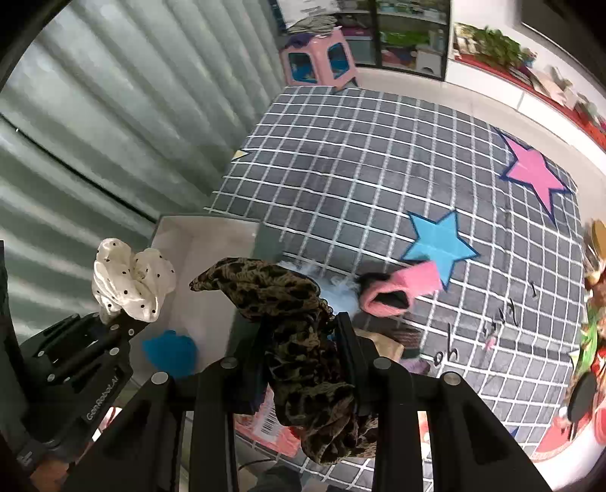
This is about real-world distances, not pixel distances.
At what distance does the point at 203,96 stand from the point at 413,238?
98.9cm

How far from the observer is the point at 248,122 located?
1.081 metres

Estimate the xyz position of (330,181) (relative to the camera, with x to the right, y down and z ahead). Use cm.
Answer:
(4.3, -13.3, 38.6)

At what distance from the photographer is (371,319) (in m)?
0.307

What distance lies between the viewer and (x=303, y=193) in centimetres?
39.0

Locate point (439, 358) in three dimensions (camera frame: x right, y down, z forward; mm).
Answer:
(186, 139, 265)

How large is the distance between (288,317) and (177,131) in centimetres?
96.4

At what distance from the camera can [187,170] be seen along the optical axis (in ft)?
2.828

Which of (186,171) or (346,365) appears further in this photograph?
(186,171)

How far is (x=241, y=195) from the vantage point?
1.382 feet

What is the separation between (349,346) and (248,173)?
1.381 feet

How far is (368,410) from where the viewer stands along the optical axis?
0.064m

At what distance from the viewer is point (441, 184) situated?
33.5cm

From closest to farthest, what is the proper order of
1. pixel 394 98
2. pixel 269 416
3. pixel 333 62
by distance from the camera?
1. pixel 269 416
2. pixel 394 98
3. pixel 333 62

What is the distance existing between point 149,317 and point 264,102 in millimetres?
1372

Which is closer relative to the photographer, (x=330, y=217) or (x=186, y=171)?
(x=330, y=217)

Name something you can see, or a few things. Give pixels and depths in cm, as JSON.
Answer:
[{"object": "cream scrunchie", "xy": [130, 281], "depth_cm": 11.2}, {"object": "leopard-print scrunchie", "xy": [292, 321], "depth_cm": 10.2}, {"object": "pink printed packet", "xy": [273, 428], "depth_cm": 15.8}, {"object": "checked star mat", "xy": [378, 170], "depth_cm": 36.8}, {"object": "pink sock", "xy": [403, 286], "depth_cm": 26.6}, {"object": "box", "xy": [197, 243], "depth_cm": 41.0}]

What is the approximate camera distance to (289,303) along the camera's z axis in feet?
0.334
